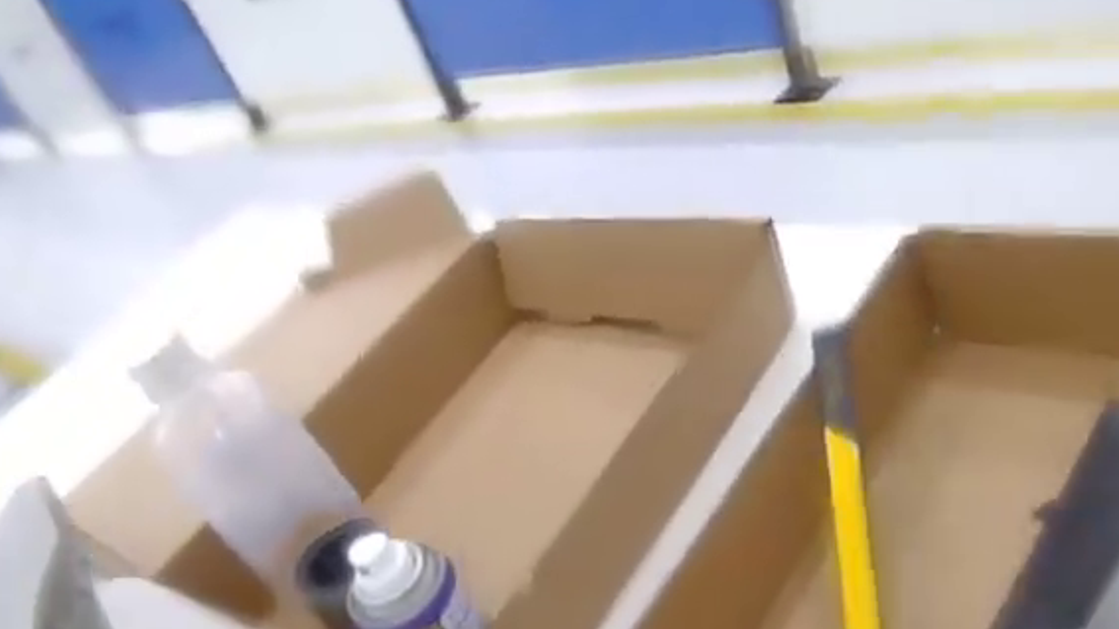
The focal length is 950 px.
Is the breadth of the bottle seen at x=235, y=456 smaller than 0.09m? yes
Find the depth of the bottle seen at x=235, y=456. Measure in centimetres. 43.9
